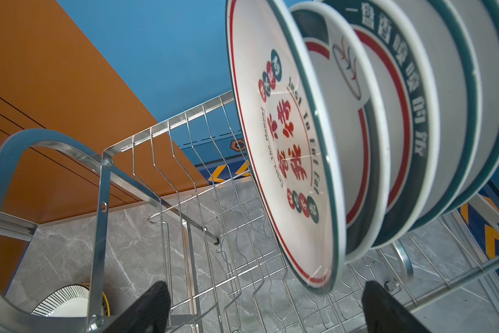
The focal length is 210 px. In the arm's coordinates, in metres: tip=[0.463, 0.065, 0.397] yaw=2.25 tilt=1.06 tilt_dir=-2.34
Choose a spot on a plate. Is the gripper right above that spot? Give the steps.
Plate: at (281, 105)
Spot straight below the gripper: (310, 315)
Offset right in the image ≈ 0.008 m, after correcting for the viewing angle (in raw pixels, the point is left of the landing spot)
Offset up in the image ≈ 0.109 m
Image right, in the arm's axes = (cos(yaw), sin(yaw)) = (cos(2.25), sin(2.25)) = (-0.628, 0.778)
Image up, in the arm's axes = (-sin(yaw), cos(yaw)) = (-0.778, -0.628)
Move = offset right × image right + offset up × image up = 0.008 × (-0.628, 0.778) + 0.109 × (-0.778, -0.628) = (-0.090, -0.062) m
New position = tip + move = (0.463, 0.065) + (-0.090, -0.062) = (0.373, 0.003) m
Distance to move = √((-0.090)² + (-0.062)²) = 0.109 m
Lined up (within 0.02 m)? 0.109 ≥ 0.02, so no
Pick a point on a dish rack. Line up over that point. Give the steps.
Dish rack: at (245, 315)
Spot straight below the gripper: (310, 315)
Offset right in the image ≈ -0.131 m
Offset up in the image ≈ -0.002 m
Image right, in the arm's axes = (cos(yaw), sin(yaw)) = (cos(2.25), sin(2.25)) = (-0.628, 0.778)
Image up, in the arm's axes = (-sin(yaw), cos(yaw)) = (-0.778, -0.628)
Move = offset right × image right + offset up × image up = -0.131 × (-0.628, 0.778) + (-0.002) × (-0.778, -0.628) = (0.084, -0.101) m
New position = tip + move = (0.463, 0.065) + (0.084, -0.101) = (0.547, -0.036) m
Distance to move = √(0.084² + (-0.101)²) = 0.131 m
Lined up to begin with (within 0.02 m)? 0.131 ≥ 0.02, so no
